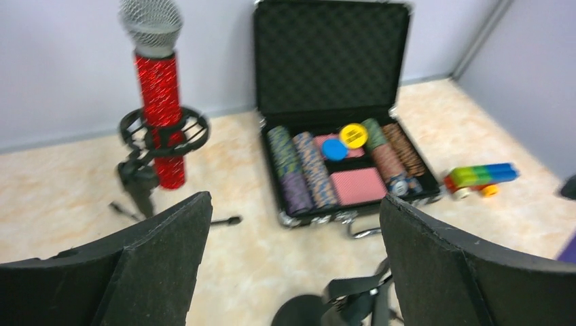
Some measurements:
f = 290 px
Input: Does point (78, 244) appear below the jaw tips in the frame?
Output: Yes.
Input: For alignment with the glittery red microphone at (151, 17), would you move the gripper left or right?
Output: Left, as far as I can tell.
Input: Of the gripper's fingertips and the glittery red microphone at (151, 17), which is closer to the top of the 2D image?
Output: The glittery red microphone at (151, 17) is closer to the top edge than the gripper's fingertips.
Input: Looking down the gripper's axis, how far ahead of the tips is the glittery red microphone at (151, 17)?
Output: 17.1 centimeters.
